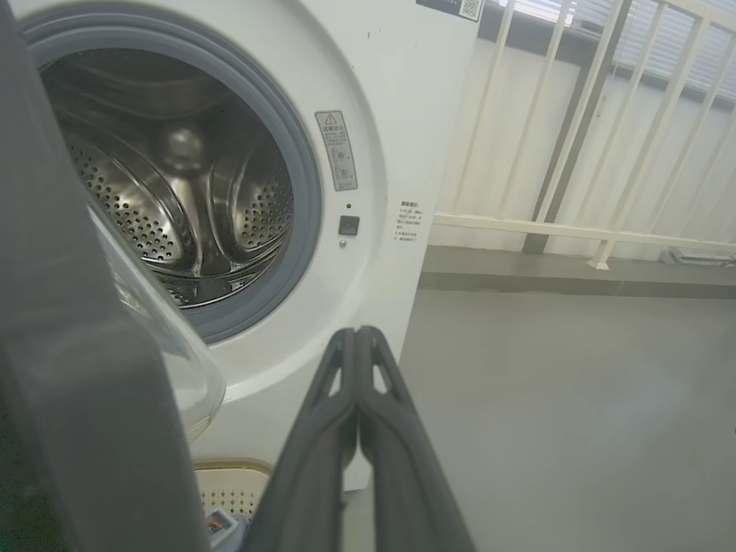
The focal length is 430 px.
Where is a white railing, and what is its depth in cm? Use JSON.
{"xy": [724, 196], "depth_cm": 162.7}
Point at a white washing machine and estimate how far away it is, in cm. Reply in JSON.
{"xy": [305, 57], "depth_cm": 37.0}
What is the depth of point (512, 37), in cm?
125.9
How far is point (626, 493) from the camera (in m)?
0.752
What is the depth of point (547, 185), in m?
1.532
